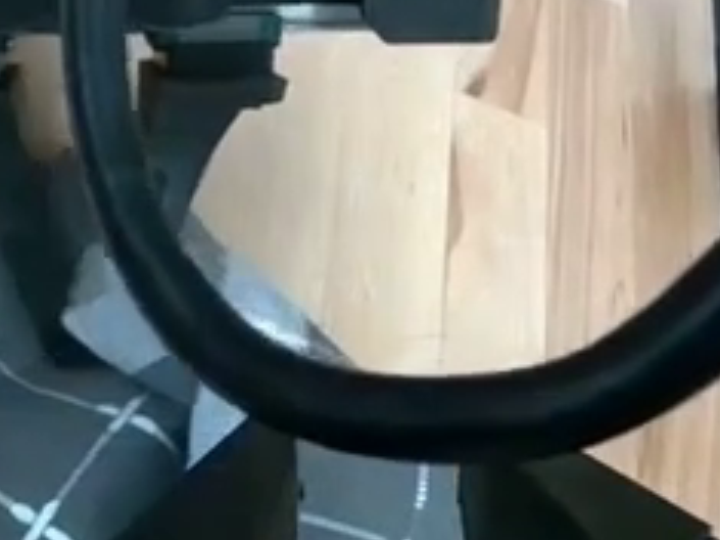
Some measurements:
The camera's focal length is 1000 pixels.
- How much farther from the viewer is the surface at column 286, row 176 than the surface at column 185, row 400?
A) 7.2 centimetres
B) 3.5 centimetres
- A
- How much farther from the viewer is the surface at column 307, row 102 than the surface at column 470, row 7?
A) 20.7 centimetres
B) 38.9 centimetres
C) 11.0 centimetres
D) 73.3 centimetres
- C
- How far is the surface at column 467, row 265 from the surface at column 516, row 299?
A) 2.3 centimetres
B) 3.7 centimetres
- A
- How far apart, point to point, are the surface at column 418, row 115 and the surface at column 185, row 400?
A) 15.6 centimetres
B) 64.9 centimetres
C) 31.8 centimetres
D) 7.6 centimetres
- A
